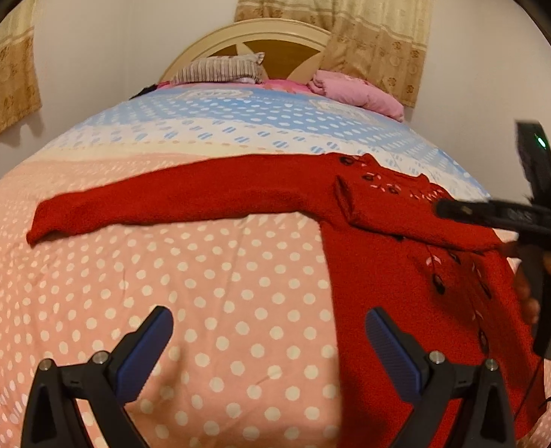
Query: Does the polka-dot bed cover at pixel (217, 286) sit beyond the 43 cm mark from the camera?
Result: No.
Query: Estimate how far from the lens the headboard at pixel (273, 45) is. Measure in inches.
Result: 52.6 in, roughly.
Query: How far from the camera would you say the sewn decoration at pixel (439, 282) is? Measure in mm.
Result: I'd say 194 mm.
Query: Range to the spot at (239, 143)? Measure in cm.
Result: Somewhere near 40.6 cm.
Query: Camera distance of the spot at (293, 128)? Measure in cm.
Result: The camera is 54.0 cm from the spot at (293, 128).
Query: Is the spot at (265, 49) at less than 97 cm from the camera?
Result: No.
